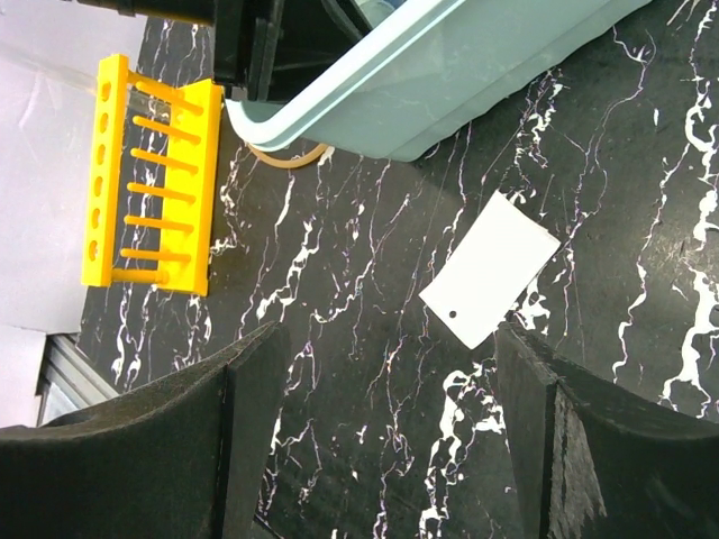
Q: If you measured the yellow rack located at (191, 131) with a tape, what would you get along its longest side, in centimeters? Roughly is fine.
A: About 21 centimeters, I think.
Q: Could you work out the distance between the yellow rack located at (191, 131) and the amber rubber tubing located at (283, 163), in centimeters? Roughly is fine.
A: Roughly 15 centimeters.
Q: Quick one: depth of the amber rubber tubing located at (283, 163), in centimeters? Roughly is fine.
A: Roughly 46 centimeters from the viewpoint.
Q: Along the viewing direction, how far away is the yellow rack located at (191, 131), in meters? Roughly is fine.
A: Looks like 0.53 meters.
